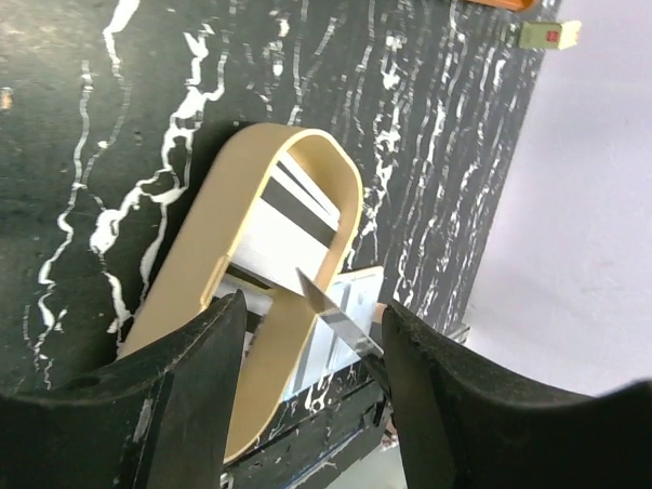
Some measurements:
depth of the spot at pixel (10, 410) 3.7 centimetres
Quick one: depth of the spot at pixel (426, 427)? 7.8 centimetres
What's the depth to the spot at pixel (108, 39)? 16.3 centimetres
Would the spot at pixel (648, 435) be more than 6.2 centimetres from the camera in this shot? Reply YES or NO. NO
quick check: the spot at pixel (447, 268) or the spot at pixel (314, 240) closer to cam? the spot at pixel (314, 240)
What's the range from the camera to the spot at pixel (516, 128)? 74.5 centimetres
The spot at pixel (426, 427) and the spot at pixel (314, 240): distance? 19.2 centimetres
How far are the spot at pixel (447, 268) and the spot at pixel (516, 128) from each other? 29.9 centimetres
